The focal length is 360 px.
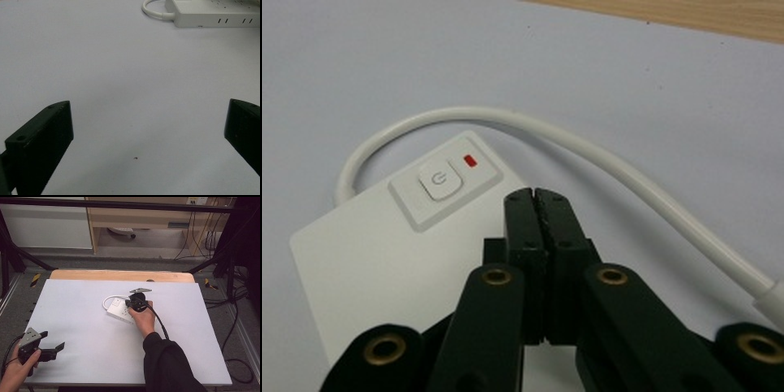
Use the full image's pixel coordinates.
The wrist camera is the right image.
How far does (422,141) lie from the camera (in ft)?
0.598

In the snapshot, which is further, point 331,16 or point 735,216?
point 331,16

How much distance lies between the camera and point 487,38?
0.749 ft

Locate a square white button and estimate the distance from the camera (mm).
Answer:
(442, 181), 131 mm

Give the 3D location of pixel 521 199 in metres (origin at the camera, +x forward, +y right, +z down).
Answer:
(0.100, 0.000, 0.001)

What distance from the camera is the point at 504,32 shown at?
231mm

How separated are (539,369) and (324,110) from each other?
19.4cm

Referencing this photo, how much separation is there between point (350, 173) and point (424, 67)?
89mm

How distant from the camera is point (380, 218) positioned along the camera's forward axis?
5.07 inches

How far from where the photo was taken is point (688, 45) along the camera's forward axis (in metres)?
0.203

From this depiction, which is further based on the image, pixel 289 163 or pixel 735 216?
pixel 289 163

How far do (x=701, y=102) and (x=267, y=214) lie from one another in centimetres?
22.0

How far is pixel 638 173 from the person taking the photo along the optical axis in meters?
0.129

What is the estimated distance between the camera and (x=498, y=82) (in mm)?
203

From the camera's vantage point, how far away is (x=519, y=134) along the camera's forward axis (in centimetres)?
17.8

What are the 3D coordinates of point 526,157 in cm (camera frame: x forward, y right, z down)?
(17.0, 0.2, -1.8)

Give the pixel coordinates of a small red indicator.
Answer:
[468,162]

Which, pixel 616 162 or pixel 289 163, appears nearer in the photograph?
pixel 616 162
